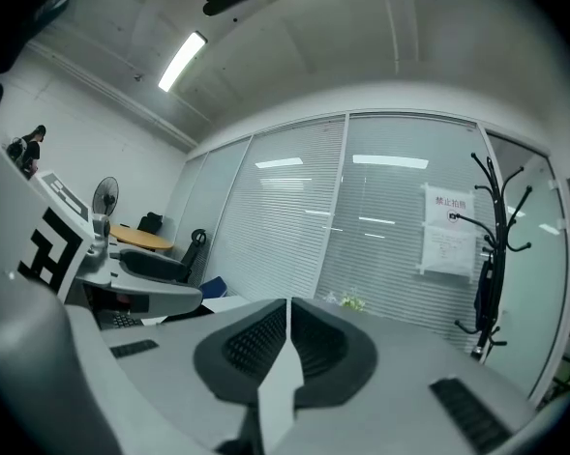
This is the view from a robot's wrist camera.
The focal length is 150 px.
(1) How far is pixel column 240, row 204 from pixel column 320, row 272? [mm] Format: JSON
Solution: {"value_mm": 910}
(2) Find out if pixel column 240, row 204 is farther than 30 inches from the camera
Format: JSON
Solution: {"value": true}
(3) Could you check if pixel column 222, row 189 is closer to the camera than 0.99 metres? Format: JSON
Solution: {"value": false}
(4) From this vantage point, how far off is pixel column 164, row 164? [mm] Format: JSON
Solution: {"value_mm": 2290}
